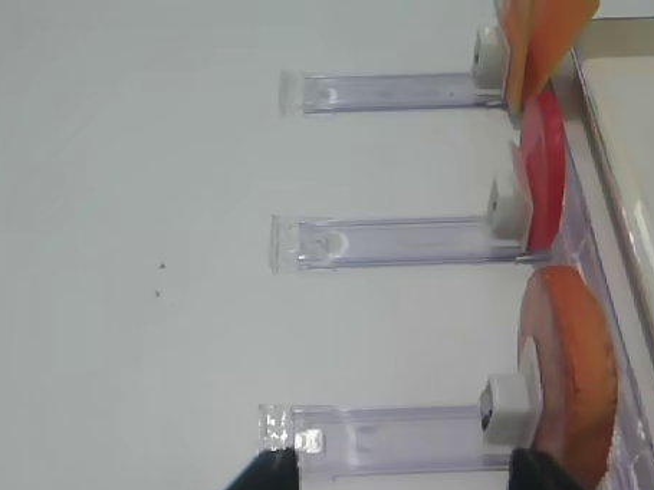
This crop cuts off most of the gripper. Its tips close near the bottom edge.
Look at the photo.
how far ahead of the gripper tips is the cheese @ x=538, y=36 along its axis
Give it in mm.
370 mm
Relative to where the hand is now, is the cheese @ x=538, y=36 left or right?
right
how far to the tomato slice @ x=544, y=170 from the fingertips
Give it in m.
0.257 m
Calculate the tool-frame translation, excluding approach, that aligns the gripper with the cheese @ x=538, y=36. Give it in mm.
right 90 mm / up 69 mm
